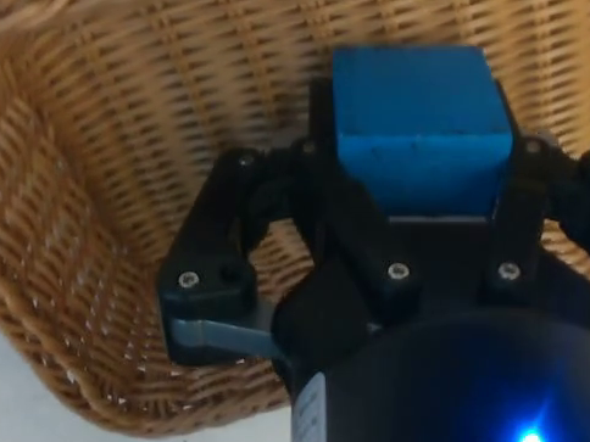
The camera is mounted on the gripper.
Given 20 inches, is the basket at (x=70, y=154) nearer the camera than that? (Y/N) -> Y.
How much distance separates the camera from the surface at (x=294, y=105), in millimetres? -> 271 millimetres.
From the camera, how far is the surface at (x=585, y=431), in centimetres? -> 10.5 centimetres.
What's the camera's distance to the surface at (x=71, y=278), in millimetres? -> 281 millimetres.
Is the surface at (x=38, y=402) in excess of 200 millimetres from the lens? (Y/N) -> Y.
